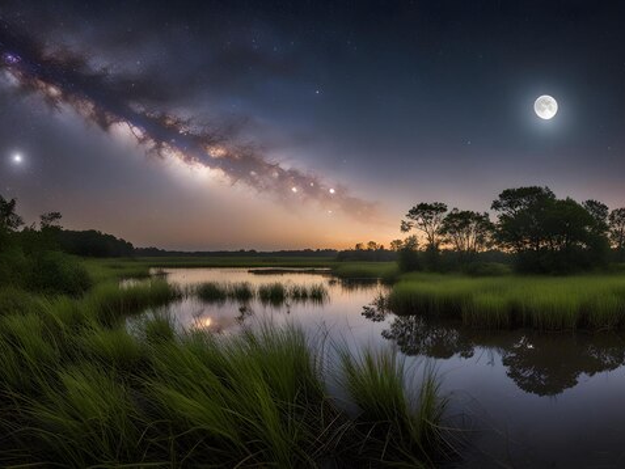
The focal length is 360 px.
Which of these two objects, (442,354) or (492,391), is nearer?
(492,391)

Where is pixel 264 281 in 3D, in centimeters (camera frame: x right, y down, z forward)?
(-483, 465, 3587)

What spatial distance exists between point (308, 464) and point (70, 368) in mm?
3357

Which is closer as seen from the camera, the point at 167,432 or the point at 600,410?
the point at 167,432

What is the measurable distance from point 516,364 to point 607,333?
5.25 metres

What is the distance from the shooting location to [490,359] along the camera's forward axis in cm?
866

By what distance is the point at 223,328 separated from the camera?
493 inches

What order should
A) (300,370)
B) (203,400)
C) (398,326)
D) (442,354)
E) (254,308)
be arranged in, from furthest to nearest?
(254,308) > (398,326) > (442,354) > (300,370) > (203,400)

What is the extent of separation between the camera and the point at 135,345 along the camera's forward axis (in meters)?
6.57

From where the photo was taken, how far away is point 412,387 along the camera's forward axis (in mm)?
5962

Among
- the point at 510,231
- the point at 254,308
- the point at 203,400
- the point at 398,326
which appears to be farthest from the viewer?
the point at 510,231

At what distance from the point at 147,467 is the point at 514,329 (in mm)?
12202

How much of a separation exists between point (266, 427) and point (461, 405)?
3644 mm

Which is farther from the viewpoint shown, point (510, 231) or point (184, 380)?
point (510, 231)

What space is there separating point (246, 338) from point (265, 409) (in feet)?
7.28

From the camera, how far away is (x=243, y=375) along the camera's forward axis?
13.7 feet

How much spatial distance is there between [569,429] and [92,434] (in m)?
5.84

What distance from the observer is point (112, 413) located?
12.2ft

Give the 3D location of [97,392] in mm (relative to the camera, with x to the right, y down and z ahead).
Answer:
(-2338, 1720, 3894)

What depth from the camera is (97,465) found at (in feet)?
9.22

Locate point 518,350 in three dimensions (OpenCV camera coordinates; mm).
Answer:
(5328, 3018, 9523)

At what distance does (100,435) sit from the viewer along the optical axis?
11.6ft

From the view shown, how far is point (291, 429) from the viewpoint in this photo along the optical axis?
153 inches
